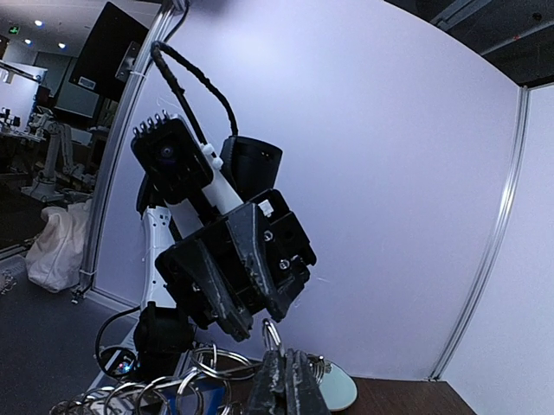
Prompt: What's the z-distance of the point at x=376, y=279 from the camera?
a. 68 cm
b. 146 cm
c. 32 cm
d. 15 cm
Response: a

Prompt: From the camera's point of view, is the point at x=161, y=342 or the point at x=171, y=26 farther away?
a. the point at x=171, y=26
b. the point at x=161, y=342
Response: a

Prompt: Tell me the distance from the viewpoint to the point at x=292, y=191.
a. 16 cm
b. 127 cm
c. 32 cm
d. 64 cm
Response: d

